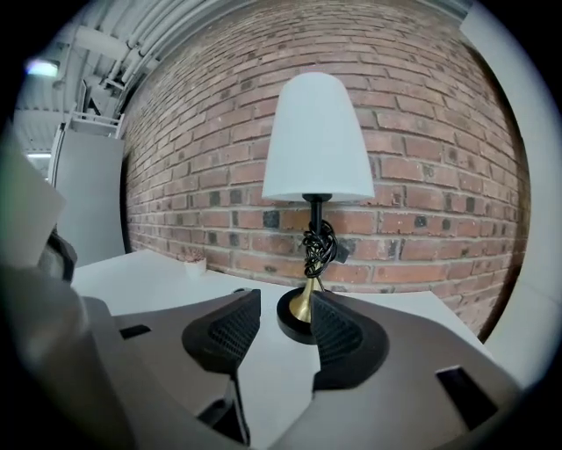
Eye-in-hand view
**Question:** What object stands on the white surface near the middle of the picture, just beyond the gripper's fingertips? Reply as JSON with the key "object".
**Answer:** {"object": "table lamp"}

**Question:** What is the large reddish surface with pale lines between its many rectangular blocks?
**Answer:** A brick wall

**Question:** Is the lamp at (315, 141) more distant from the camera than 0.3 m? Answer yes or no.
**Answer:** no

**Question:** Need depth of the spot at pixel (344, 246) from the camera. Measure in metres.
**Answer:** approximately 0.273 m

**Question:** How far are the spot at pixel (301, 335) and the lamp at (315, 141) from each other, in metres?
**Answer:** approximately 0.250 m

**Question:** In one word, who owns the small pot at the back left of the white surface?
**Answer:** Unknown

